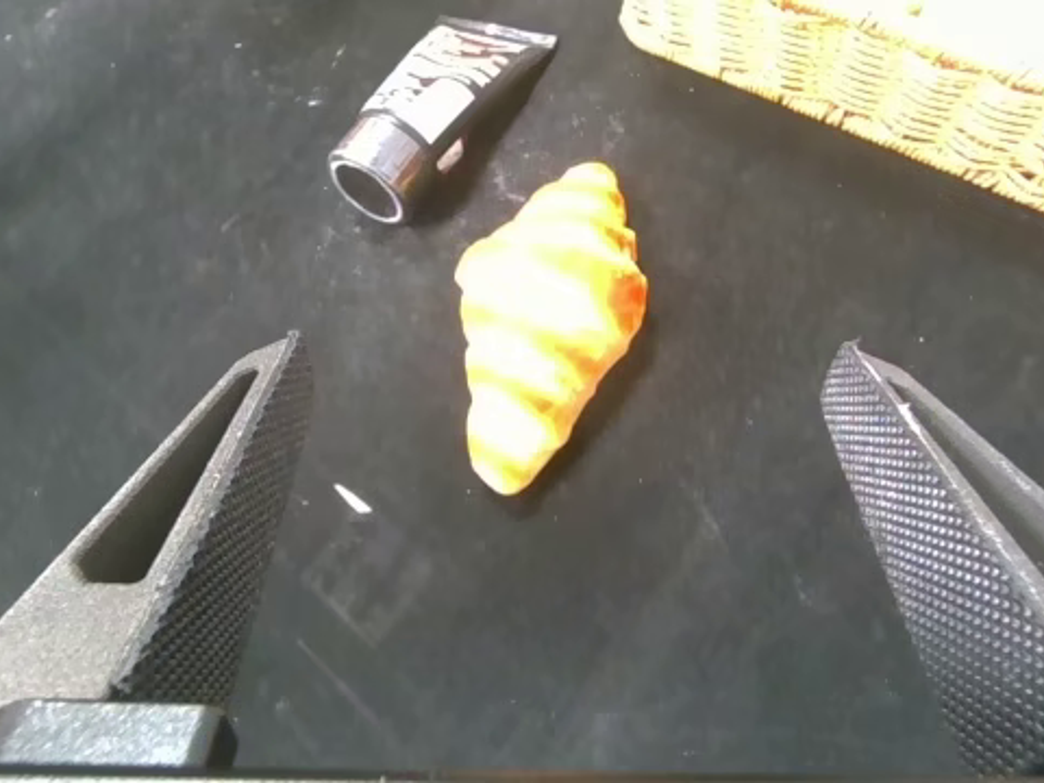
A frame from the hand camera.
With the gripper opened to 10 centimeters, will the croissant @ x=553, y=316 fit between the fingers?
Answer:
yep
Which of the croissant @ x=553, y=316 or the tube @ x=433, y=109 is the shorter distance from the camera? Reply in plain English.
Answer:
The croissant is nearer.
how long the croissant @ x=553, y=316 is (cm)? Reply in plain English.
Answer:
close to 11.7 centimeters
